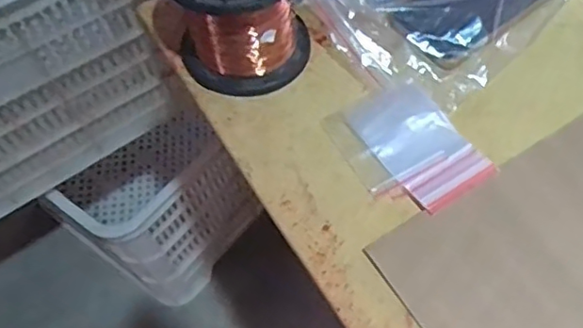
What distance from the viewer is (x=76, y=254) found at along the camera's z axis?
123.6 cm

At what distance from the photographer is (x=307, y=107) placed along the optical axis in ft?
1.509

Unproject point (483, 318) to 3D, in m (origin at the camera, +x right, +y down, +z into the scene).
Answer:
(0.120, 0.096, 0.354)

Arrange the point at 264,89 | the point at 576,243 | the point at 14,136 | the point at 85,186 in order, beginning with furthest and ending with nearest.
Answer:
1. the point at 85,186
2. the point at 14,136
3. the point at 264,89
4. the point at 576,243

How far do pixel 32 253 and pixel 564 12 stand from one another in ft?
3.532

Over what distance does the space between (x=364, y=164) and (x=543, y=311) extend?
15.8 centimetres

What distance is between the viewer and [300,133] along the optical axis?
44.9 centimetres

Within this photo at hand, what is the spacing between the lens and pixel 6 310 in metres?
1.198

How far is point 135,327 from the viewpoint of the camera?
116.8 centimetres

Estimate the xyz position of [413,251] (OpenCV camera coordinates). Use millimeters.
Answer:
(80, 57, 380)

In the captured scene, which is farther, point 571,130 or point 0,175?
point 0,175

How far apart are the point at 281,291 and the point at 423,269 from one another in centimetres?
78.1

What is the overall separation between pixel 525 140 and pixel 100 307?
98.3cm

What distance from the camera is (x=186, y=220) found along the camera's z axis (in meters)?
1.027

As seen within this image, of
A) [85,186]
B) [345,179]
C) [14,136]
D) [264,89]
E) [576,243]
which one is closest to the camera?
[576,243]

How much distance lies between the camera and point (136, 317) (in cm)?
117.7

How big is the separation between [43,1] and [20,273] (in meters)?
0.666

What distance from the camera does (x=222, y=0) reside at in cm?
41.1

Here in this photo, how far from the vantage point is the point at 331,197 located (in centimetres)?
41.4

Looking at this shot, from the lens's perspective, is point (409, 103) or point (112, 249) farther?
point (112, 249)

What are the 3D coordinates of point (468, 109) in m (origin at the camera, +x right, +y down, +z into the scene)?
(0.134, -0.041, 0.440)

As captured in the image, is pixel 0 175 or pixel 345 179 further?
pixel 0 175

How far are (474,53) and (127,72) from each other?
55.9cm
